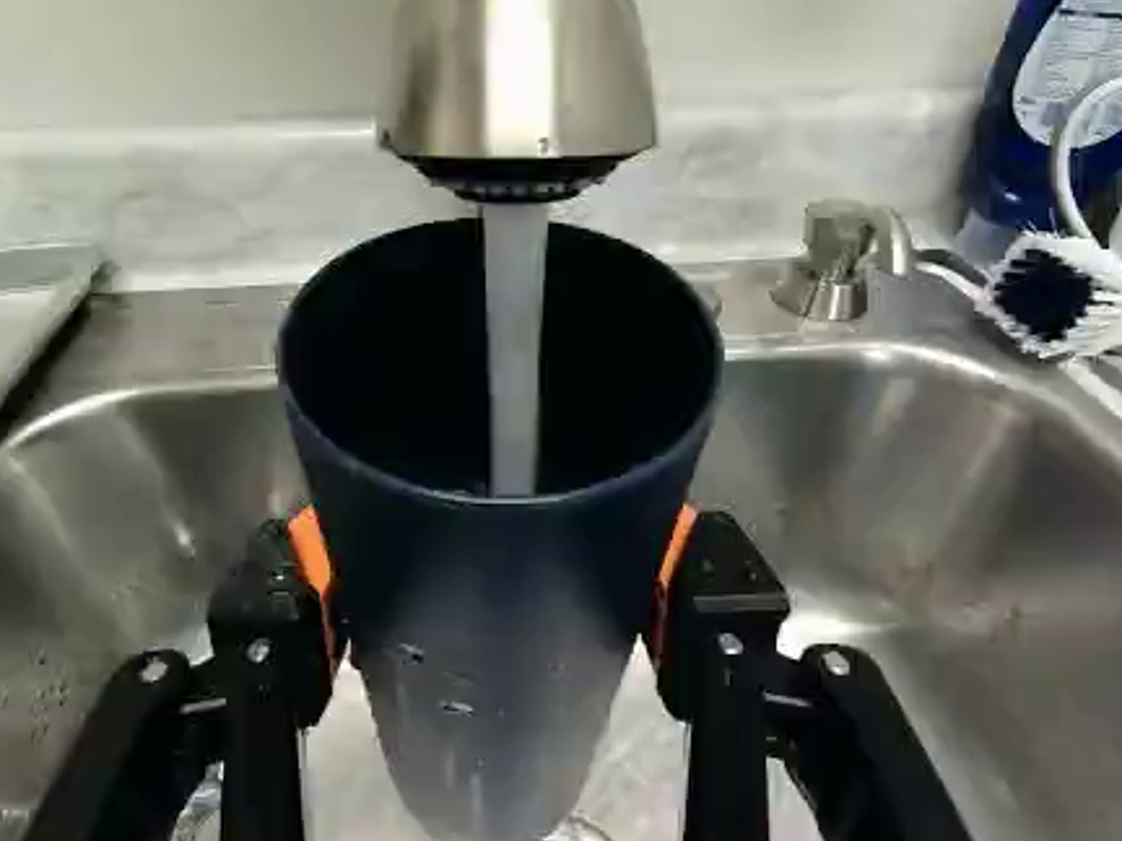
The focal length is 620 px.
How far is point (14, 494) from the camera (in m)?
0.295
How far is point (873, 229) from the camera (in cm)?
33.7
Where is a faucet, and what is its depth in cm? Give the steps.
Location: (847, 234)
Edge pixels: (826, 321), (873, 205)
Size in the image = sqrt((873 - 826)^2 + (321 - 205)^2) = 125 px
True size ≈ 6.7 cm
Distance = focal length * true size / size in the image = 620 * 6.7 / 125 = 33.2 cm
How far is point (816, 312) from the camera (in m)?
0.367
